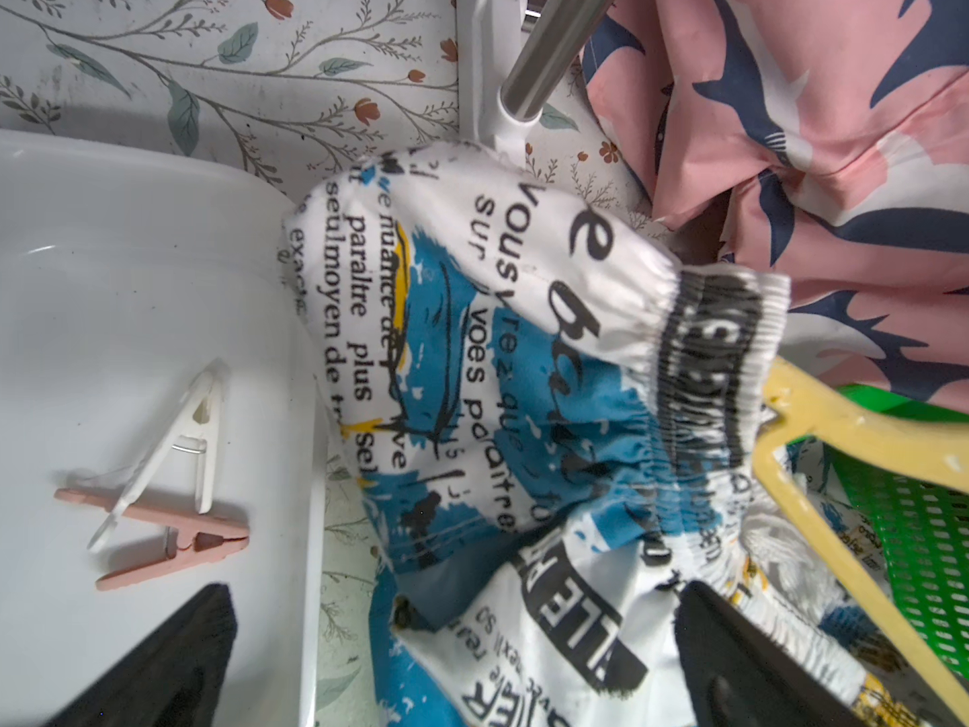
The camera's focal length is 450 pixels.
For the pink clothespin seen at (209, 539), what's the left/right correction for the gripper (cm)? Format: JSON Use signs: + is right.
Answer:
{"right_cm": -11.1}
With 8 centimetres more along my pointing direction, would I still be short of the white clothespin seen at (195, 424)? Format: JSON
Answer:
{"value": true}
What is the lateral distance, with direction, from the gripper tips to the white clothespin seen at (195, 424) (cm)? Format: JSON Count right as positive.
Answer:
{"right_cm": -11.6}
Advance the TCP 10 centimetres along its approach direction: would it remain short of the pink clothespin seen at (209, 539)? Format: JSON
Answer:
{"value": false}
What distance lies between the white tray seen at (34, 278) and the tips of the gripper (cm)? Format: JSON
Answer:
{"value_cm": 23.3}
